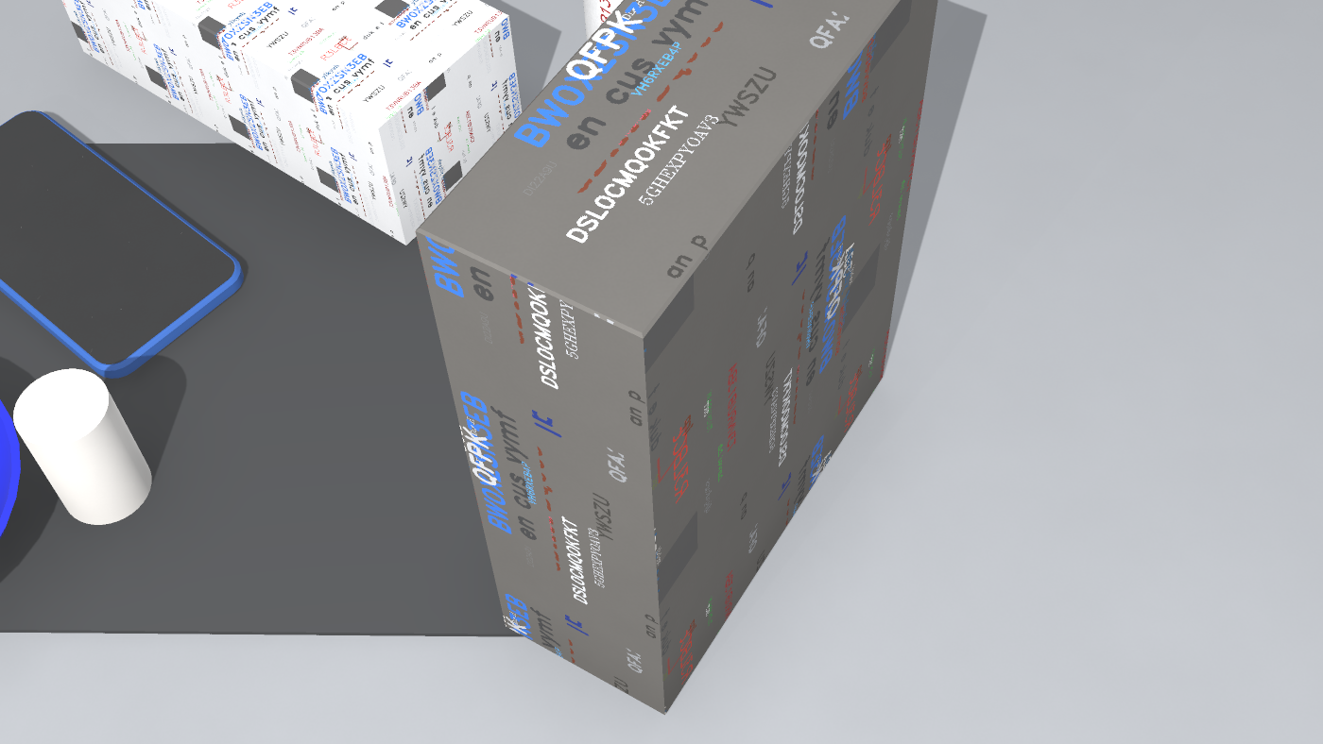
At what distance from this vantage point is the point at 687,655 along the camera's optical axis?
1.753 feet

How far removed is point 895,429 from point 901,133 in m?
0.15

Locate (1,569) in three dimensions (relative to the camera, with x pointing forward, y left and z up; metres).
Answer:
(0.582, 0.238, -0.071)

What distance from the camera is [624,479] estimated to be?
16.88 inches

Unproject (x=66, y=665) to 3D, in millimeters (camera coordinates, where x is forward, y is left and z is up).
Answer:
(562, 207, -102)

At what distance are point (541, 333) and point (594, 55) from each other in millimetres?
81

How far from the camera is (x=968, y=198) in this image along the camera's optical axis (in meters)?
0.68

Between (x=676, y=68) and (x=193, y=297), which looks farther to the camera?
(x=193, y=297)

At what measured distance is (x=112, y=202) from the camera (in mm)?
674

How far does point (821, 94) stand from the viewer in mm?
414

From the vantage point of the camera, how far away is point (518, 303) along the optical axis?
1.280ft

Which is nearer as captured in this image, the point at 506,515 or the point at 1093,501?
the point at 506,515

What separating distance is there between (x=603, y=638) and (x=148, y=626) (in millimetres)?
168

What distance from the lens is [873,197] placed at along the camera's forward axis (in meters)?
0.50

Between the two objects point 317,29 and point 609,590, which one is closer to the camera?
point 609,590

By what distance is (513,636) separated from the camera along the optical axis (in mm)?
564

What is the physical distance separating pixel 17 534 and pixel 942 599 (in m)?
0.34
